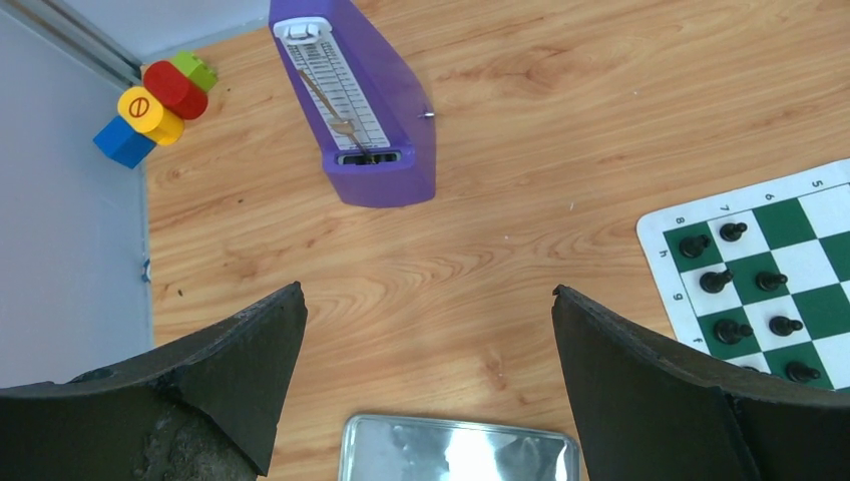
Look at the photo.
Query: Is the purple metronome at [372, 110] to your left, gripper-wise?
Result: yes
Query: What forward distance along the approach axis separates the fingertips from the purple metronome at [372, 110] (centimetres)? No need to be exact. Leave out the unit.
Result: 19
